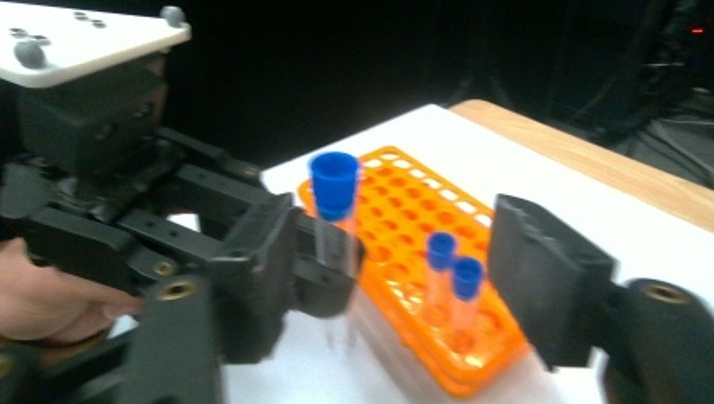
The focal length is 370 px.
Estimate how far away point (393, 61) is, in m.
1.299
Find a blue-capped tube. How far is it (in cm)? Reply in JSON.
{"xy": [330, 248], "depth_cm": 14.3}
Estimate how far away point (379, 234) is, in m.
0.304
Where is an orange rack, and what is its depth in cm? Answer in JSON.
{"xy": [413, 206], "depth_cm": 32.8}
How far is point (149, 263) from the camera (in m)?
0.125
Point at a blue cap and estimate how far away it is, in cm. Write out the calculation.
Location: (467, 265)
Edge pixels: (468, 258), (468, 300)
Apparent size = 300 - 258 = 42 px
Physical size ≈ 2.1 cm
Depth = focal length · physical size / apparent size = 370 · 2.1 / 42 = 18.5 cm
